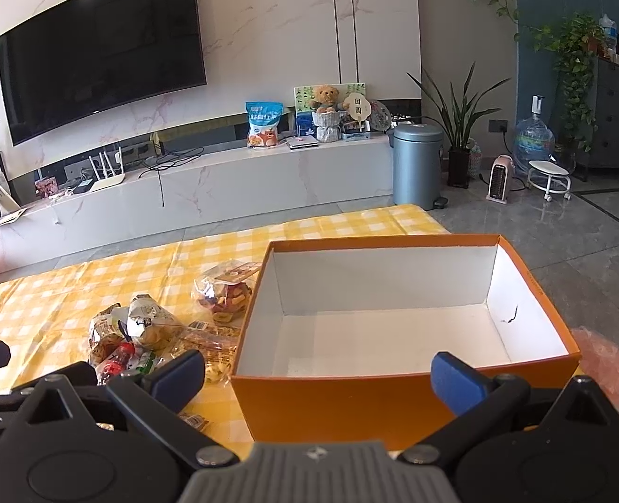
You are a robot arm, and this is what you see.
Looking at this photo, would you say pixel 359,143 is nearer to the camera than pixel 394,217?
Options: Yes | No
No
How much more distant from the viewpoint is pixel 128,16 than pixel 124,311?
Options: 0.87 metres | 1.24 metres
0.87 metres
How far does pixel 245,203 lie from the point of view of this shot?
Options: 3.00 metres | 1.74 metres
1.74 metres
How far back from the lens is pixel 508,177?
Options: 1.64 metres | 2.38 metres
1.64 metres
